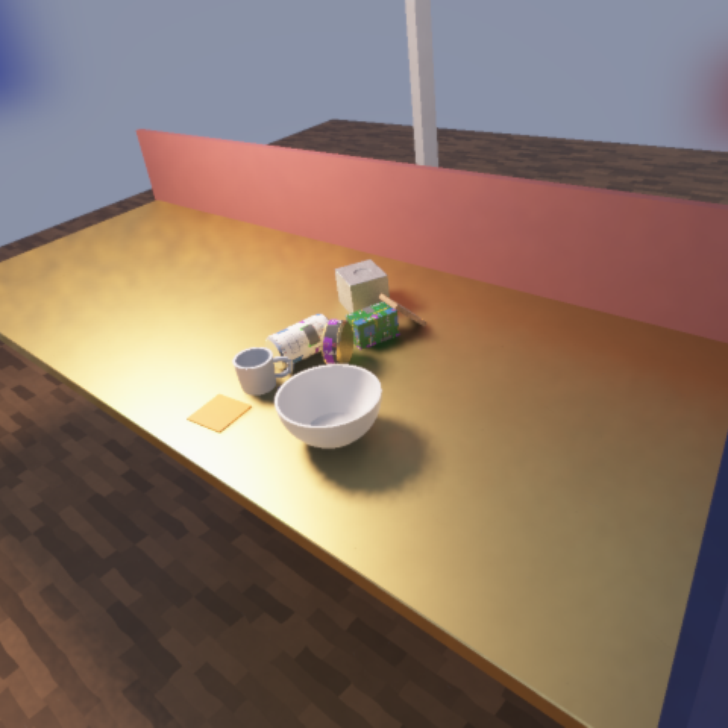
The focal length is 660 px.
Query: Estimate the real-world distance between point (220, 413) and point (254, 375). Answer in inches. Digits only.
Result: 3
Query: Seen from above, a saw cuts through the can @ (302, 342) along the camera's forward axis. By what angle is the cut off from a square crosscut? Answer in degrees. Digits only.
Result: 38
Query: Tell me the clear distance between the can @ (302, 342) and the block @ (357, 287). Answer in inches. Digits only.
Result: 4
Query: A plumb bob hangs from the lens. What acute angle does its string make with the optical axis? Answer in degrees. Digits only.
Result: 57
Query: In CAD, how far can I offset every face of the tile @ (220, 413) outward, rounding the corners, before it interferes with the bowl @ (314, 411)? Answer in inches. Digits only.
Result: 4
